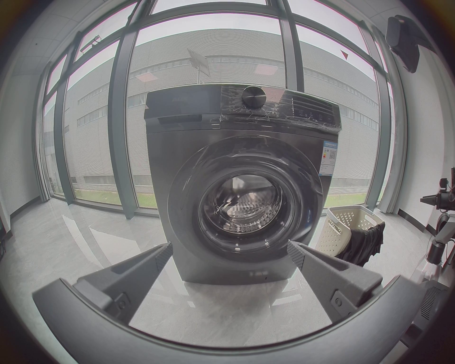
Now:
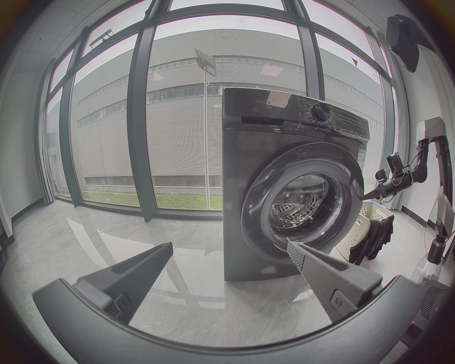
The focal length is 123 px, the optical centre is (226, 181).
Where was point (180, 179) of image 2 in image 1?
hidden
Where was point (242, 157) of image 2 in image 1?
[165, 157]
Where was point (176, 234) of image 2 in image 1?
[152, 232]
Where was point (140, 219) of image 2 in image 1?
[122, 217]
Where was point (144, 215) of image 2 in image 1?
[125, 213]
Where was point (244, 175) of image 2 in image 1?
[170, 175]
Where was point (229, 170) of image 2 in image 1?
[156, 170]
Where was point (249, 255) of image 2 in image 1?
[195, 257]
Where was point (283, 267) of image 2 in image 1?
[240, 275]
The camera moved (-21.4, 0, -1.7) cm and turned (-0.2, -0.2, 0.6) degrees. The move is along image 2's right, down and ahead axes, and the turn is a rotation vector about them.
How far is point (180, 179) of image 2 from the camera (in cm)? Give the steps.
Match in image 1: hidden, so can't triangulate
Depth ~ 106.2 cm
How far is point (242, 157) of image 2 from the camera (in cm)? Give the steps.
Match in image 1: (165, 157)
Lens distortion: too large to triangulate
Depth ~ 33.8 cm
